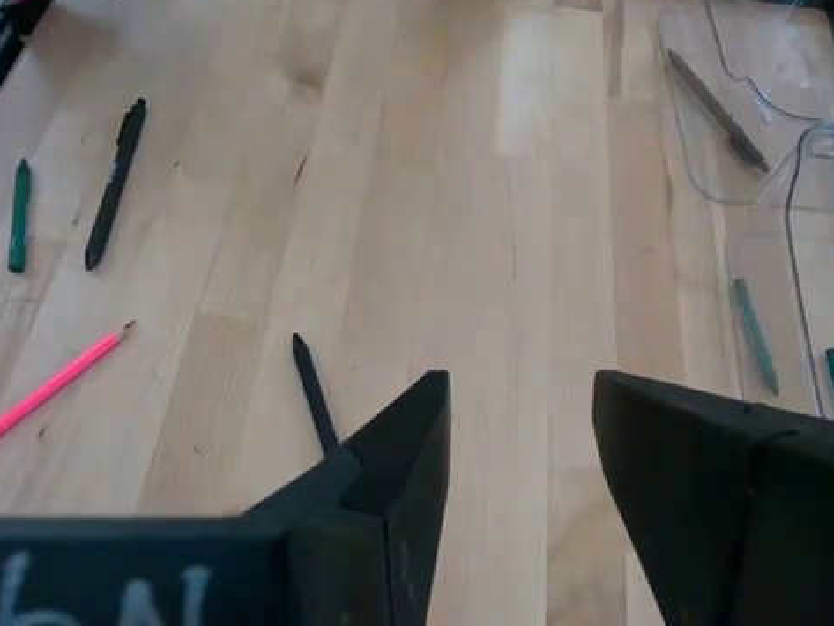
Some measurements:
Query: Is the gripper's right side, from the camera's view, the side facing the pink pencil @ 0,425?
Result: No.
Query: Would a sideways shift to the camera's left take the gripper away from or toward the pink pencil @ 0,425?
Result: Toward.
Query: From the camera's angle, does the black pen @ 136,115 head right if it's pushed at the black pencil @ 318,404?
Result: Yes.
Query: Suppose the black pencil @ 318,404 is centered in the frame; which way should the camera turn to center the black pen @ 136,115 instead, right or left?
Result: Left.
